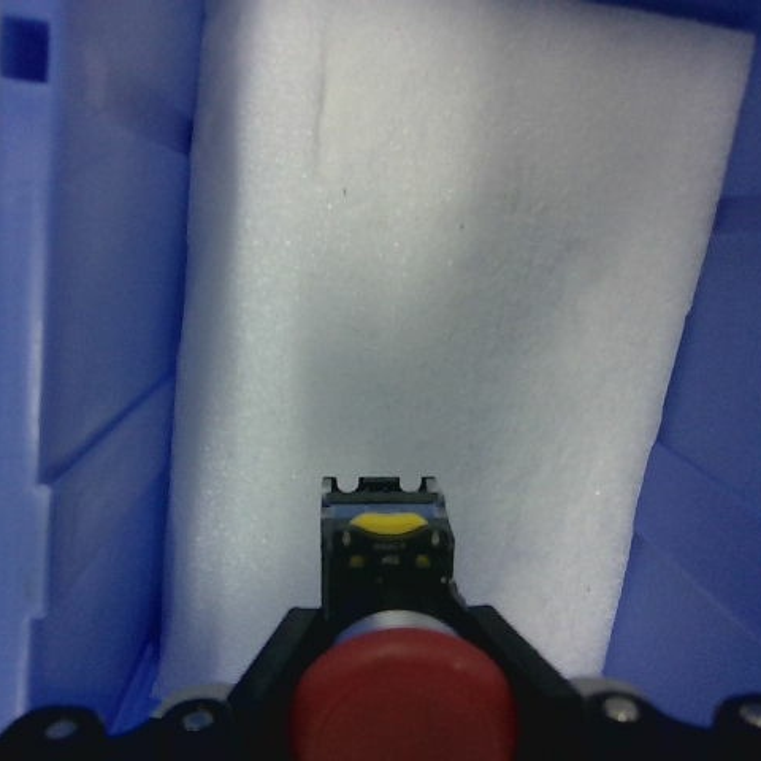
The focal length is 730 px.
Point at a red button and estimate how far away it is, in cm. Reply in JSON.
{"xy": [395, 693], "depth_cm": 11.5}
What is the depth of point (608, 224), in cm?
23.8
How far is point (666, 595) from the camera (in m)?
0.24
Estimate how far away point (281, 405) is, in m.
0.25
